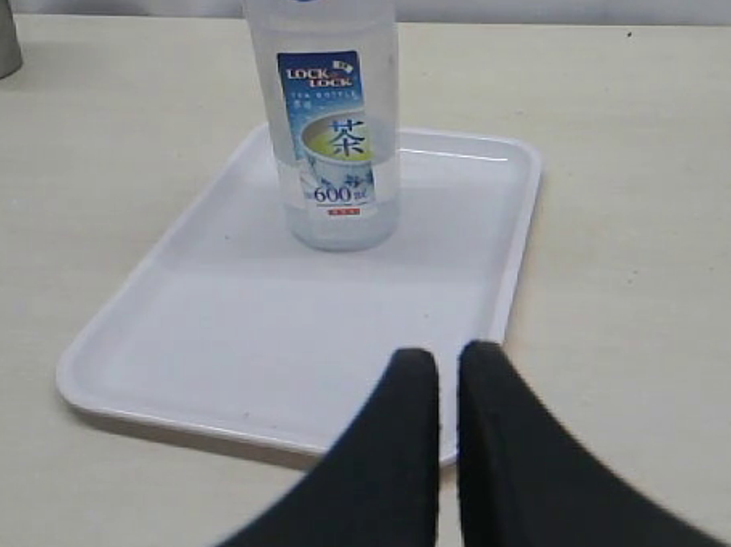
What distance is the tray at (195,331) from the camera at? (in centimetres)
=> Maybe 40.9 centimetres.
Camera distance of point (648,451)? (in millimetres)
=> 336 millimetres from the camera.
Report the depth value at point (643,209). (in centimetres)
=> The depth is 47.1 centimetres.
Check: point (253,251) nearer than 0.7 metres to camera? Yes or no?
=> Yes
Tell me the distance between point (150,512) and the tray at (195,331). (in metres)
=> Just about 0.102 metres.
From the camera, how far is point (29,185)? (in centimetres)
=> 52.6 centimetres from the camera.
